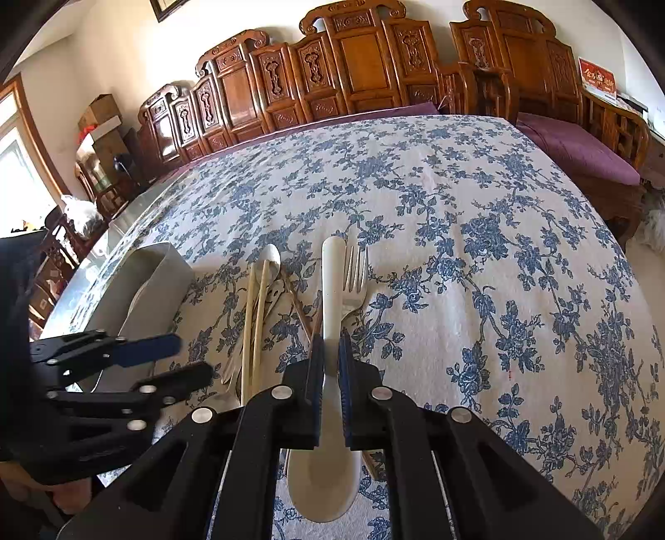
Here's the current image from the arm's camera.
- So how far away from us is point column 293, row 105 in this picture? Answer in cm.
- 108.3 cm
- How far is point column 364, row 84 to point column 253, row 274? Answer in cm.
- 116.2 cm
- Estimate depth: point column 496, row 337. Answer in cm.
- 15.2 cm
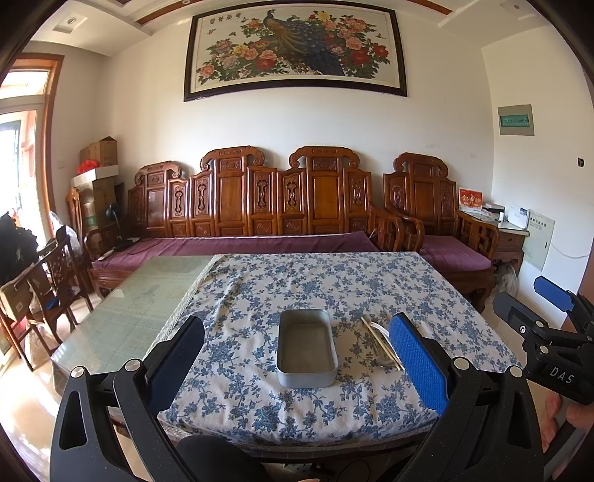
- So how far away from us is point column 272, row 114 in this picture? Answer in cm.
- 149.7 cm
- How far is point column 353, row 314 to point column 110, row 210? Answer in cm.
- 192.8 cm
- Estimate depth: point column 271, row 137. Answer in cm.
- 156.4 cm
